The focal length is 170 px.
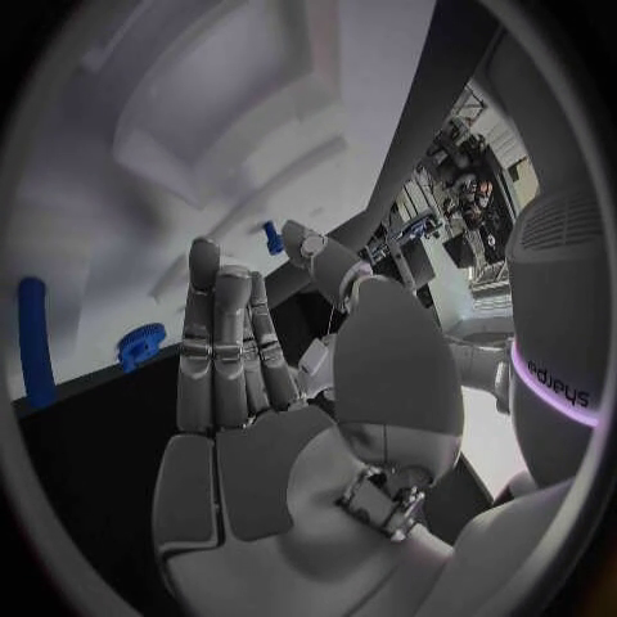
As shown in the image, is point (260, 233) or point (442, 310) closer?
point (260, 233)

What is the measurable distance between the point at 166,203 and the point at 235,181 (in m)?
0.037

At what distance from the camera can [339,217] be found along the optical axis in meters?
0.213

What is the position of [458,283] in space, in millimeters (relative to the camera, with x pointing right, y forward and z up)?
(2720, 2328, 349)

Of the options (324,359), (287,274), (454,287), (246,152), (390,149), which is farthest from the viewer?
(454,287)

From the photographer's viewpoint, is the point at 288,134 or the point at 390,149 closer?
the point at 288,134

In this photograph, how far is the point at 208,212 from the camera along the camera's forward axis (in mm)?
87

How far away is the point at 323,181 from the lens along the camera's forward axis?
0.120 m

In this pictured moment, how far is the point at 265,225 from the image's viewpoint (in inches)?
4.89

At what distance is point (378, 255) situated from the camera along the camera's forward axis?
129.0cm

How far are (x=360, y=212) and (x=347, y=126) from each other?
18.4 centimetres

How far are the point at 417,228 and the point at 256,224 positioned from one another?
148.8cm

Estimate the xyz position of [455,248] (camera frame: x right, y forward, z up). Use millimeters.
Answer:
(2472, 2120, 777)

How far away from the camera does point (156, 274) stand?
0.313 feet

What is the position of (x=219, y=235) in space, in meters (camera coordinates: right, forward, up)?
(-0.060, 0.109, 0.041)

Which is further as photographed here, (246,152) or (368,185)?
(368,185)

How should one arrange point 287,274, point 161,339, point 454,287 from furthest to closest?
point 454,287 > point 287,274 > point 161,339

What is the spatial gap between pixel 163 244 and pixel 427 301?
11.790 ft

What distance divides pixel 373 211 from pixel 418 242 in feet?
4.009

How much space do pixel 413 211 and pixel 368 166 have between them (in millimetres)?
2994

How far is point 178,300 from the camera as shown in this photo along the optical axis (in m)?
0.148

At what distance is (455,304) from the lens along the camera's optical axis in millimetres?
2426

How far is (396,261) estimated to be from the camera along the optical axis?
3.712 feet
